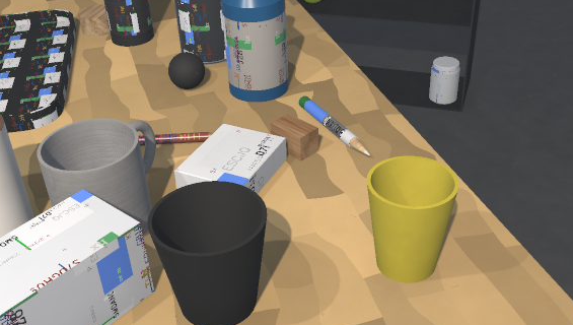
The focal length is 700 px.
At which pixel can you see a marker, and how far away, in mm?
(332, 124), 728 mm

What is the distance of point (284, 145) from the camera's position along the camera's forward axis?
686 mm

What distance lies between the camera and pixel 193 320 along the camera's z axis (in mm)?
518

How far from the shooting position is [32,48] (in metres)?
0.94

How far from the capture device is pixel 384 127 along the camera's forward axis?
0.74 m

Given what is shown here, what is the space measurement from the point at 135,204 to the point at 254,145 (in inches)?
5.43

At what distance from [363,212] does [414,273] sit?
3.79 inches

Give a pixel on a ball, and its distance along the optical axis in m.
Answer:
[186, 70], 0.801 m

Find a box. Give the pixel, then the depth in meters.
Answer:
[48, 284], 0.463 meters

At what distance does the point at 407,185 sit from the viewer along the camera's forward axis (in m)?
0.56

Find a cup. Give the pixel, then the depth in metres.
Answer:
[209, 229], 0.544 metres

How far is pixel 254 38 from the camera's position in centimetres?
75.3

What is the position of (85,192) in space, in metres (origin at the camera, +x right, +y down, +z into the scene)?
(-0.156, 0.023, 0.544)

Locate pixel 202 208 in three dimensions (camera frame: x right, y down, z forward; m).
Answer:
(-0.064, 0.035, 0.535)

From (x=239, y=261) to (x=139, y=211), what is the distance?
15.6cm

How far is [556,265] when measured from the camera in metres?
1.53

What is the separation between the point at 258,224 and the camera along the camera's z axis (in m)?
0.51
